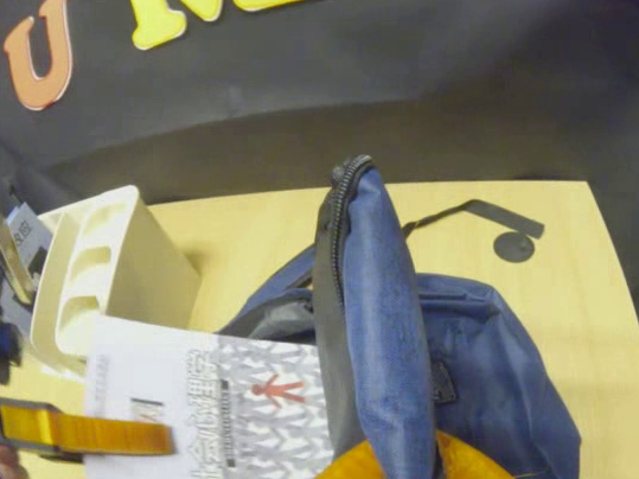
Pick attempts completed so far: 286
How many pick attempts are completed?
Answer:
So far, 286 pick attempts have been completed.
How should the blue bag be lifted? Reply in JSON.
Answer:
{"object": "blue bag", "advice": "Grip the fabric firmly and lift slowly, keeping the loose strap from snagging."}
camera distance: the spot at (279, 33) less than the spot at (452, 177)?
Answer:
yes
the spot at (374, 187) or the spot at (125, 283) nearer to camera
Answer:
the spot at (374, 187)
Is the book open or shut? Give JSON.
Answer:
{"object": "book", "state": "shut"}
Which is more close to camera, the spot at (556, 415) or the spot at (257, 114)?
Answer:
the spot at (556, 415)
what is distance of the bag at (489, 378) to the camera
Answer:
0.320 meters
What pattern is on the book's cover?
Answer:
White human figures on grey, with one red
